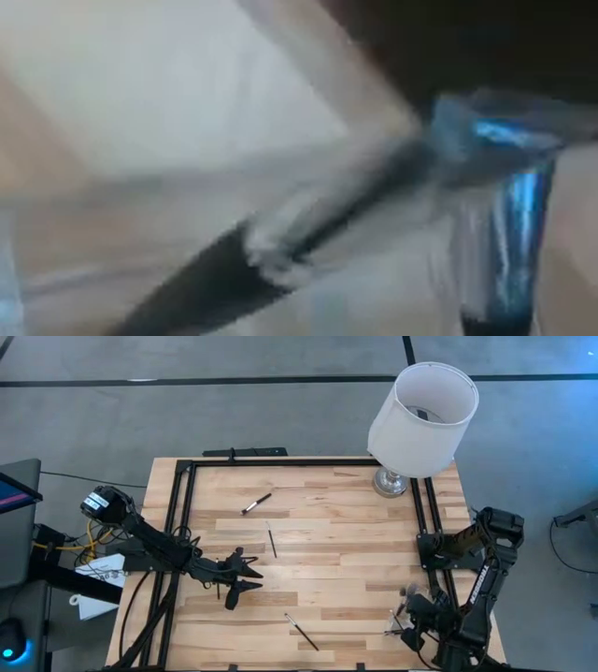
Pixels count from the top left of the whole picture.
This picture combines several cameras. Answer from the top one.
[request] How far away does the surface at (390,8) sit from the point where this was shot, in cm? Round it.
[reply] Approx. 20 cm
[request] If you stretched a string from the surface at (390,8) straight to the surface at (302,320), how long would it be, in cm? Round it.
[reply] Approx. 8 cm
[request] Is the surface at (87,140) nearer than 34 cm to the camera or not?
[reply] Yes
